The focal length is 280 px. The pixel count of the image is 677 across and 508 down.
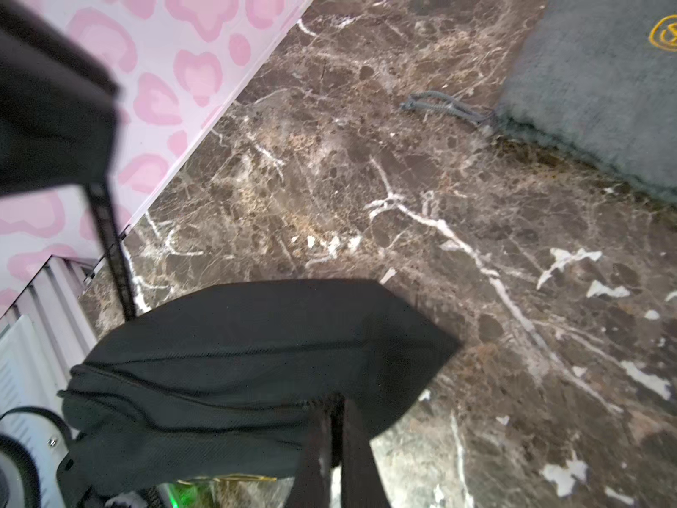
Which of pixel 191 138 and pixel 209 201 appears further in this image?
pixel 191 138

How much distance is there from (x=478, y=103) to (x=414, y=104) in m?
0.05

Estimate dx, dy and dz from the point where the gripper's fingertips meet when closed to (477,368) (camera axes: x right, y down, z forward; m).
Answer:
(0.093, 0.019, 0.094)

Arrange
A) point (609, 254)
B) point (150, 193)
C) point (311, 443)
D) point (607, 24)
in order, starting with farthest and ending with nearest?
point (150, 193), point (607, 24), point (609, 254), point (311, 443)

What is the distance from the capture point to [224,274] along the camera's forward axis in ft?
0.88

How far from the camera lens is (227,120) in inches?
12.99

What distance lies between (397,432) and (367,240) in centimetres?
13.1

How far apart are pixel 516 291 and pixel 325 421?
170mm

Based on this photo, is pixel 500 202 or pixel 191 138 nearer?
pixel 500 202

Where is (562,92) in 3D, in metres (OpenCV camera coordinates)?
(0.156, -0.105, 0.202)

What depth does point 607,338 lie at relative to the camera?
0.17 m

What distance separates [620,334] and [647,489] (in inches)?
2.91

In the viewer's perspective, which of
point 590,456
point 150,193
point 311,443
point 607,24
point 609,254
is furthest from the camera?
point 150,193

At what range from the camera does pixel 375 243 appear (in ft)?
0.77

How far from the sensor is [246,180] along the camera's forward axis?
0.29m

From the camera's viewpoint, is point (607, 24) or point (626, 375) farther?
point (607, 24)

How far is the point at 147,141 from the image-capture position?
0.36m

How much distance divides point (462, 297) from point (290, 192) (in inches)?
6.84

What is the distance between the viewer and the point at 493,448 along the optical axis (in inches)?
6.89

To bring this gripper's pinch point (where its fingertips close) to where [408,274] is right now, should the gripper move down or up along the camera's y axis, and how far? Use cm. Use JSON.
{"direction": "up", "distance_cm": 3.6}

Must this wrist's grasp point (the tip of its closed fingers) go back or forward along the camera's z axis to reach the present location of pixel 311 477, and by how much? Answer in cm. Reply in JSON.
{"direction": "back", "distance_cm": 3.2}

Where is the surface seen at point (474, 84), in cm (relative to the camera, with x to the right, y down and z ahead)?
(11.7, -13.7, 25.1)

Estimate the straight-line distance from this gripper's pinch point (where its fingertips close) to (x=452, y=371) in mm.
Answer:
127

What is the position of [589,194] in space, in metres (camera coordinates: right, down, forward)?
(0.173, -0.038, 0.200)

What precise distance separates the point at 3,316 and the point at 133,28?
1.182 feet

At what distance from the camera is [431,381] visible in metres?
0.19

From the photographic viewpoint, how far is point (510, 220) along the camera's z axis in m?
0.21
